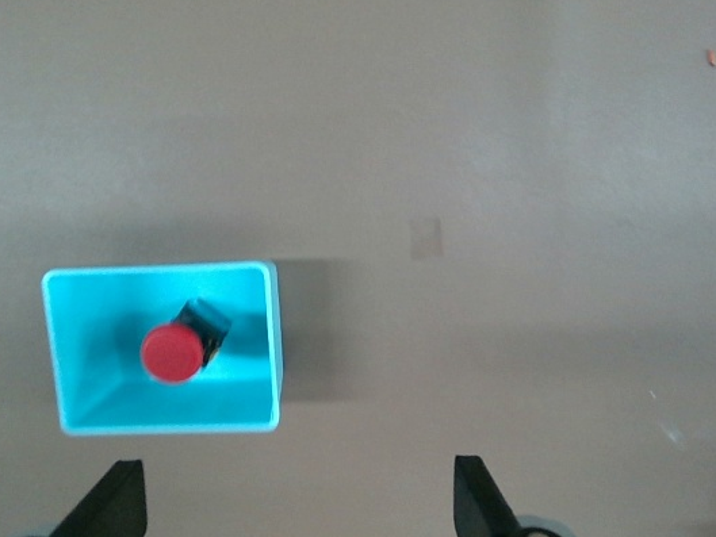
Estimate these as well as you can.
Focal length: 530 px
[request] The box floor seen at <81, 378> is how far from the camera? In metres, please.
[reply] around 0.347 metres
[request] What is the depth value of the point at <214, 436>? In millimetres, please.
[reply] around 407 millimetres
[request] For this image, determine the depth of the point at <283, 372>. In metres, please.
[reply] around 0.399 metres
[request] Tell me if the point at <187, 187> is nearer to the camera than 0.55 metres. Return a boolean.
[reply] true
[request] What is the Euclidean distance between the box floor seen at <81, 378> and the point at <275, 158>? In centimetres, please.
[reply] around 20.2 centimetres
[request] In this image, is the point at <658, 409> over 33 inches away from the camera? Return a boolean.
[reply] false
